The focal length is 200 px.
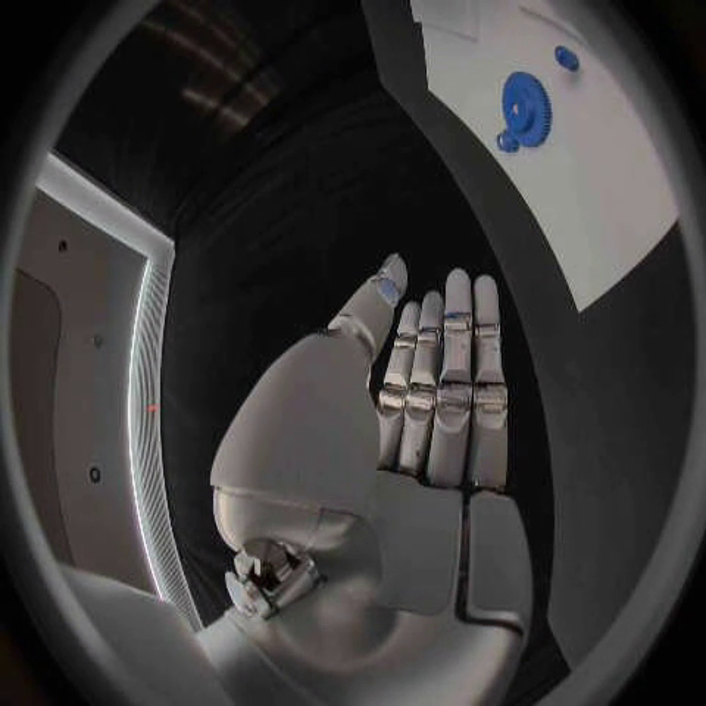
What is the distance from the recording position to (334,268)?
2.657ft

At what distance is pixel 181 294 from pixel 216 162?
0.855 metres

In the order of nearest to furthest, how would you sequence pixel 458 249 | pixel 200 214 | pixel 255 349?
1. pixel 458 249
2. pixel 255 349
3. pixel 200 214

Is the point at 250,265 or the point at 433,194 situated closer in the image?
the point at 433,194

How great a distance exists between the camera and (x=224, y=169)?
1.079 metres

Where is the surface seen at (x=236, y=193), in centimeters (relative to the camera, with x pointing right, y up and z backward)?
(-86.5, 93.0, -112.7)

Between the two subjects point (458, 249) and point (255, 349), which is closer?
point (458, 249)

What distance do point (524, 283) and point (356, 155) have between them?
1002mm

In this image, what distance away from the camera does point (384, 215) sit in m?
0.768

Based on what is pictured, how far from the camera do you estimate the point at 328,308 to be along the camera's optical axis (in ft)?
2.597

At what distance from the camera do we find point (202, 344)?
1.034m

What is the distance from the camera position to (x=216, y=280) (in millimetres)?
1058

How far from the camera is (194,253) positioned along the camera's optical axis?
1208 mm

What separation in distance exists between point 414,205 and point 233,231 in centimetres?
110.0

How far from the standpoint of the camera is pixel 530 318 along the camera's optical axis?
23.2 cm

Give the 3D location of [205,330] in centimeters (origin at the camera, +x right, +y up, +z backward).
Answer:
(-93.5, 11.7, -104.0)

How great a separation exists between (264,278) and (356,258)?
1.597ft
